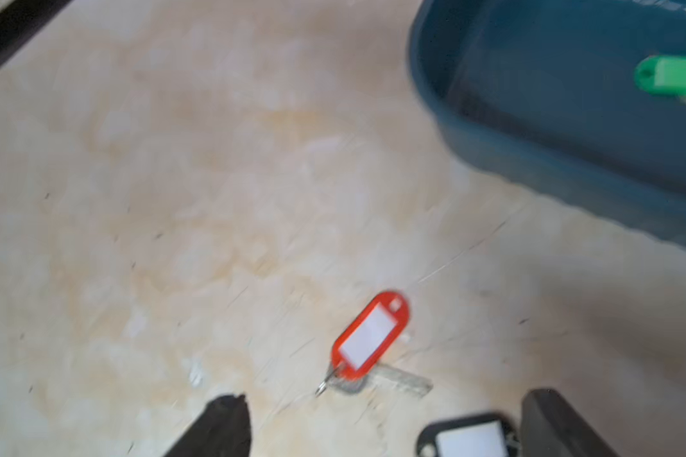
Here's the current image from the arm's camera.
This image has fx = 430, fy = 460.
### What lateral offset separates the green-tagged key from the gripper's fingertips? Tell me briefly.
16.1 centimetres to the right.

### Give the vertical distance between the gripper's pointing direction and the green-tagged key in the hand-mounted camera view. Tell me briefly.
A correction of 2.9 centimetres up.

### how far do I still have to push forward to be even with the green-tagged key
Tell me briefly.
Roughly 18.6 centimetres ahead of the tips.

